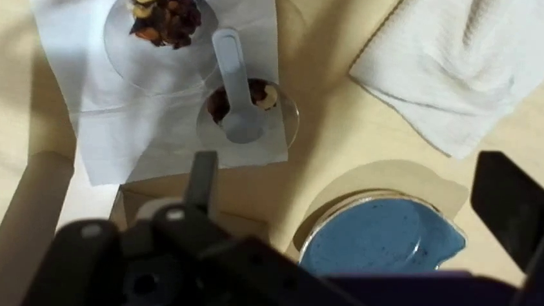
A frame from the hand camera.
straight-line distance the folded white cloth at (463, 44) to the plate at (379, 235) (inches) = 10.0
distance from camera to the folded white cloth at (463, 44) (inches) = 17.6
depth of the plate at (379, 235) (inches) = 23.3
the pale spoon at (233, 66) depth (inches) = 13.8
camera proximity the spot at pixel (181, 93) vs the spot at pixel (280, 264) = spot at pixel (280, 264)
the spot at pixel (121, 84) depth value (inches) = 17.0
